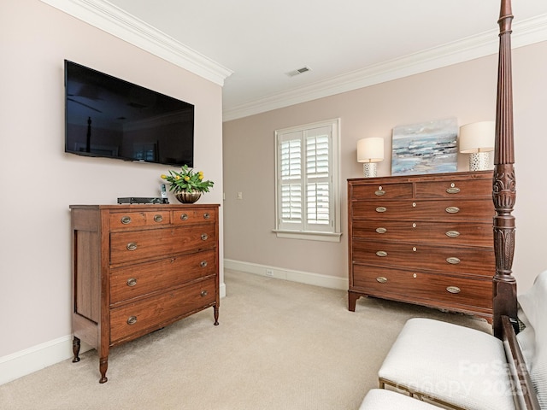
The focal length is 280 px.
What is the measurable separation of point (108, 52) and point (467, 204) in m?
3.40

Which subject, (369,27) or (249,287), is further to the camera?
(249,287)

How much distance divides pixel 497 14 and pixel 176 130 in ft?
10.3

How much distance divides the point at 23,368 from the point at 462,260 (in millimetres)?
3486

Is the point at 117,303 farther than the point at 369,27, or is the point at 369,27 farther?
the point at 369,27

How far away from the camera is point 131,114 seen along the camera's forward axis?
2436 mm

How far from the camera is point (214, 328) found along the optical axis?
2605mm

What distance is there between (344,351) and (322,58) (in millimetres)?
3025

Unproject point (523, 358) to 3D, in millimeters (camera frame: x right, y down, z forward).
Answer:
(926, 568, 1033)

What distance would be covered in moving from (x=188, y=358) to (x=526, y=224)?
10.7 feet

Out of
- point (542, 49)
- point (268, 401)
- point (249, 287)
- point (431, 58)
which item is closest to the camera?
point (268, 401)

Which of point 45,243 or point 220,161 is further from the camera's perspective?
point 220,161

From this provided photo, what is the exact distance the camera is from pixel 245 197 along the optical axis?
4.75 meters

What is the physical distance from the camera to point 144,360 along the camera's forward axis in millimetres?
2064

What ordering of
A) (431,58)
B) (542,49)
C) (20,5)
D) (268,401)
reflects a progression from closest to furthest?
(268,401), (20,5), (542,49), (431,58)

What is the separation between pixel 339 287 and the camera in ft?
12.3

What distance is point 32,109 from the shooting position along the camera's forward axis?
6.48 feet

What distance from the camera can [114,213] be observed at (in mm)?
1870

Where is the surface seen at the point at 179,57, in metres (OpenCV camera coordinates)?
(-1.01, -1.59, 3.01)

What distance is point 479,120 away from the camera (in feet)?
9.42

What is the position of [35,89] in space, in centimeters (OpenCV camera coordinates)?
(-170, -83, 199)

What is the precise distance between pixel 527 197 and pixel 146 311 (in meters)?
3.52

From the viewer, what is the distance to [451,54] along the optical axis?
2996 mm
